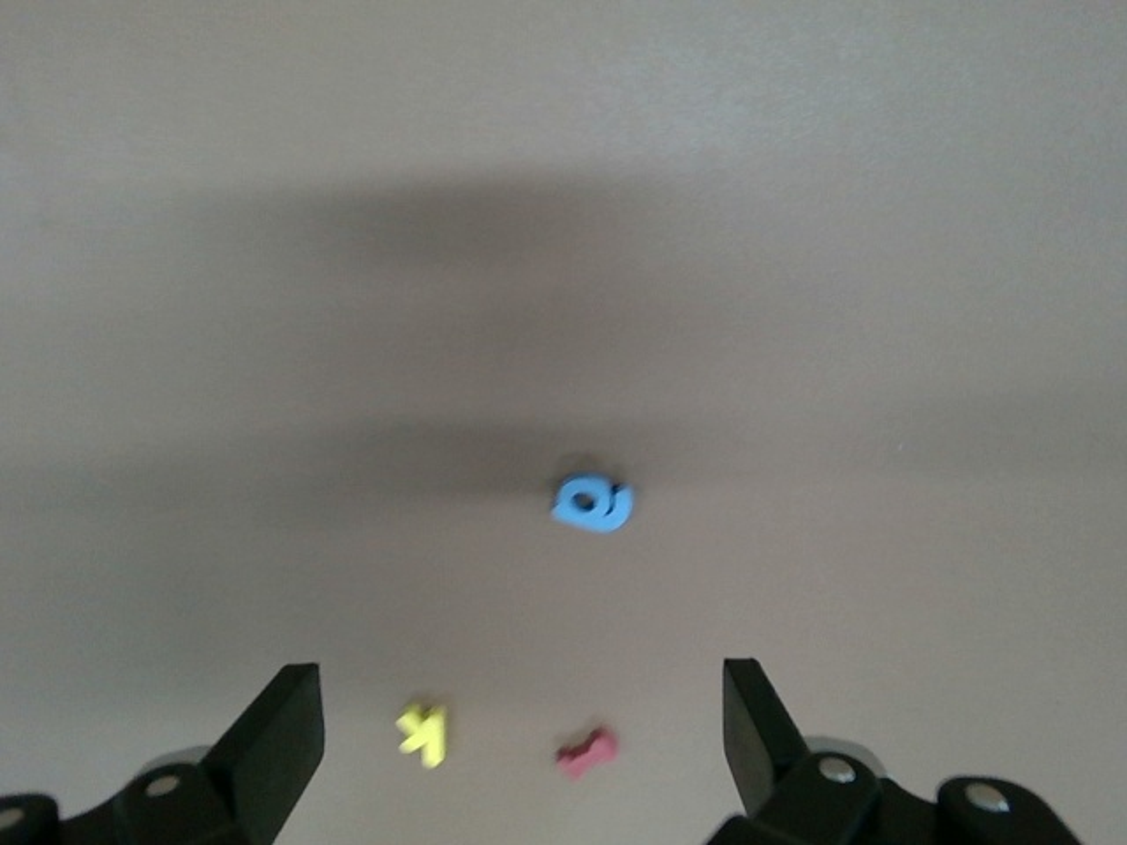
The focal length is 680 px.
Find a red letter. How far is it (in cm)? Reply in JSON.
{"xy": [587, 754], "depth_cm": 35.9}
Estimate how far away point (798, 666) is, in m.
0.34
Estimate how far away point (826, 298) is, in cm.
27.5
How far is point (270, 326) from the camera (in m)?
0.29
